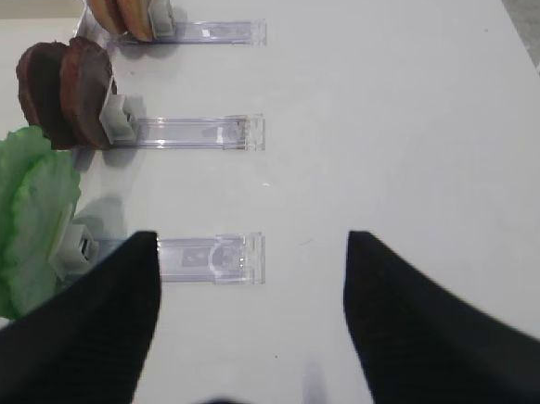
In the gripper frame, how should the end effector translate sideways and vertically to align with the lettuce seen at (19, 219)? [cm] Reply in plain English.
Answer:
Go 13.0 cm left and 5.4 cm down.
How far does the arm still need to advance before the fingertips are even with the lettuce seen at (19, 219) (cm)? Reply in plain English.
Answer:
12.5 cm in the pointing direction.
